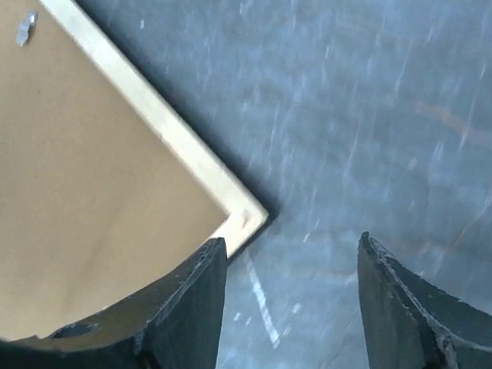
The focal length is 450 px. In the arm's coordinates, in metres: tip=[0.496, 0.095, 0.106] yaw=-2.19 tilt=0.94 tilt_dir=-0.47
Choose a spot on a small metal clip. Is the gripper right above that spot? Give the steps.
Small metal clip: pixel (25, 30)
Going straight down, the gripper lands at: (327, 234)
Error right in the image ≈ -0.188 m
Error up in the image ≈ 0.125 m
Image right, in the arm's axes = (cos(yaw), sin(yaw)) = (cos(-2.19), sin(-2.19)) = (-0.580, -0.814)
Image up, in the arm's axes = (-sin(yaw), cos(yaw)) = (0.814, -0.580)
Move = error right × image right + error up × image up = -0.188 × (-0.580, -0.814) + 0.125 × (0.814, -0.580) = (0.211, 0.081) m
Goal = tip + move = (0.496, 0.095) + (0.211, 0.081) = (0.707, 0.176) m
Length of the move = √(0.211² + 0.081²) = 0.226 m
Lined up (within 0.02 m)? 0.226 ≥ 0.02, so no
